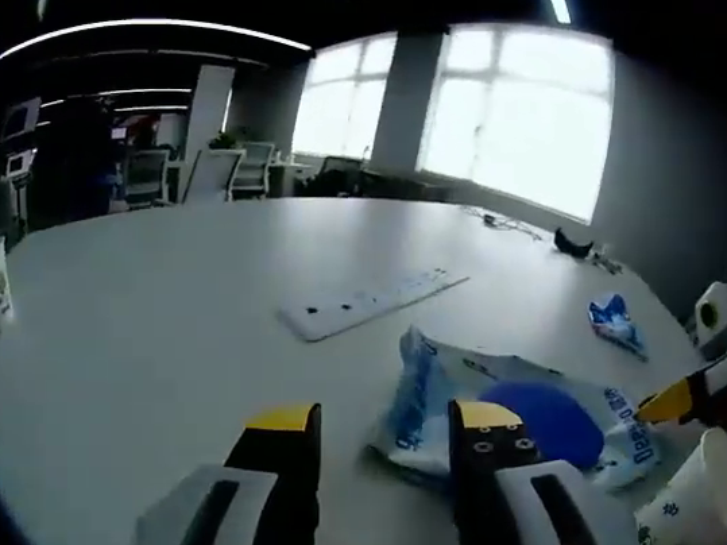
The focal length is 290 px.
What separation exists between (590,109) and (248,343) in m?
2.632

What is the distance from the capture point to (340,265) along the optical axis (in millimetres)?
376

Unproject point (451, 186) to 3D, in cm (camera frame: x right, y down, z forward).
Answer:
(80.1, -79.3, 246.2)

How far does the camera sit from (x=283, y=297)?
10.64 inches

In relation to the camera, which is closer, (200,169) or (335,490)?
(335,490)

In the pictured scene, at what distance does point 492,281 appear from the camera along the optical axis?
0.418 meters

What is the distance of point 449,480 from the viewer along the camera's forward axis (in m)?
0.111

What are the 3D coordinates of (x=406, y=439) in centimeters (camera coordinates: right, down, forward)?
(2.2, 8.6, 12.8)

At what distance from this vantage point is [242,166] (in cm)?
264.7

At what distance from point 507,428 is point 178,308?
257 mm

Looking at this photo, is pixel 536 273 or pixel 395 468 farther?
pixel 536 273

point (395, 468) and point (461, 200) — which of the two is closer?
point (395, 468)

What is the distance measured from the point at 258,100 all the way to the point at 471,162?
4328 millimetres

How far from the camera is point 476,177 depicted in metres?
2.325

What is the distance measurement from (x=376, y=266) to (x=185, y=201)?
1.582 metres

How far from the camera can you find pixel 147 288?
23.3cm

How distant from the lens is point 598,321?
0.321 meters

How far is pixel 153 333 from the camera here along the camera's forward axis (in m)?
0.178

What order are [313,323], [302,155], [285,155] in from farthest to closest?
[302,155], [285,155], [313,323]

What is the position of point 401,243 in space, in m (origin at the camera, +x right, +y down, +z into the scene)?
(0.070, -0.054, 0.527)

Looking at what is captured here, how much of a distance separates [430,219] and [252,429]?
0.834 metres

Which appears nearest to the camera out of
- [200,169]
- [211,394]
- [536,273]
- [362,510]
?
[362,510]

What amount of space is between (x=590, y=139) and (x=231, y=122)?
19.822 feet
